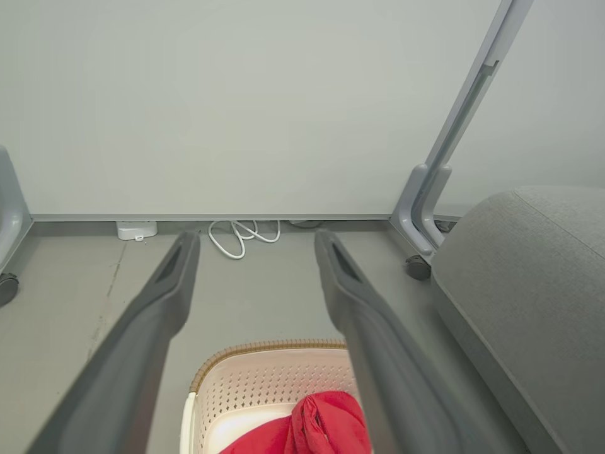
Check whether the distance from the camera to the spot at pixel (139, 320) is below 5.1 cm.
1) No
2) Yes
1) No
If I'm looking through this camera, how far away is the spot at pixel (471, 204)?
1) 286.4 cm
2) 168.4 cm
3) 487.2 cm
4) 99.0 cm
4) 99.0 cm
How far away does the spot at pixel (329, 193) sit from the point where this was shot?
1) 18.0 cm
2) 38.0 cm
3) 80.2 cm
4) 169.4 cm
3) 80.2 cm
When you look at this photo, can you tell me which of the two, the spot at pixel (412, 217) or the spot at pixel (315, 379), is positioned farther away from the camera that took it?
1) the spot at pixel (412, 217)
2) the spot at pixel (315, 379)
1) the spot at pixel (412, 217)
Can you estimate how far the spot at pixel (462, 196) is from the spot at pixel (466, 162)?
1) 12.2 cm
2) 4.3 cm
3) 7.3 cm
1) 12.2 cm
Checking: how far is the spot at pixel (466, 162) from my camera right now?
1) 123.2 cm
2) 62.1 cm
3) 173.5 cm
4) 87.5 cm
4) 87.5 cm
